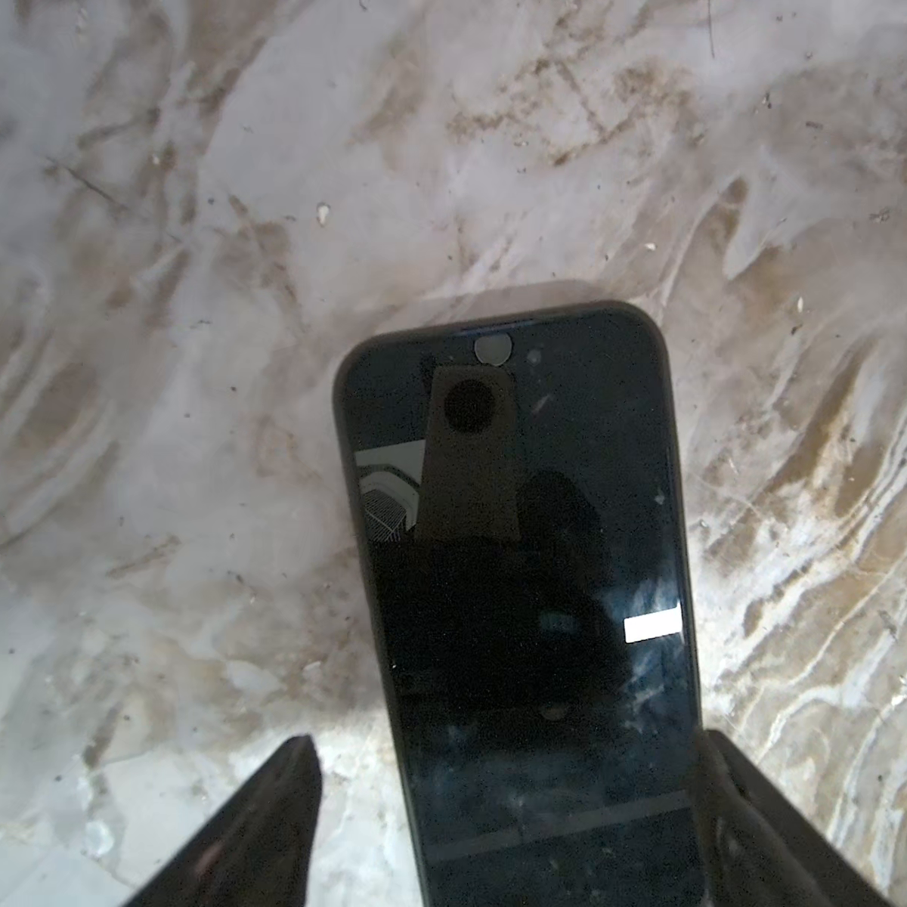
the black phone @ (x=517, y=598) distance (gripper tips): 3.5 cm
